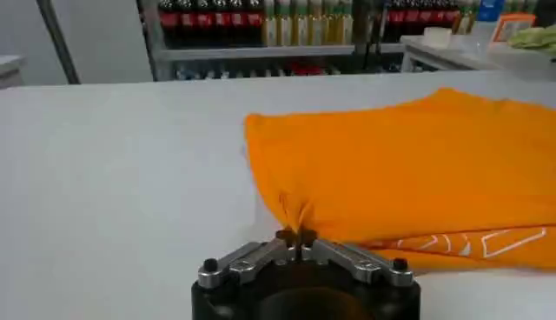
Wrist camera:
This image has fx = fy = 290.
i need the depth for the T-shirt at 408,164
33.9 cm
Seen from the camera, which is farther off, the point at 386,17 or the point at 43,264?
the point at 386,17
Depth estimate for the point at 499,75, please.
71.2 cm
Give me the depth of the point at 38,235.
25.4 cm
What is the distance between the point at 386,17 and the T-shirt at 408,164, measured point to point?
126.9 cm
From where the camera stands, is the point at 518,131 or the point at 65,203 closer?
the point at 65,203
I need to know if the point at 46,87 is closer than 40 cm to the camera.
nope
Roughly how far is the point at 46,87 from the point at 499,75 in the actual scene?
105.3 cm
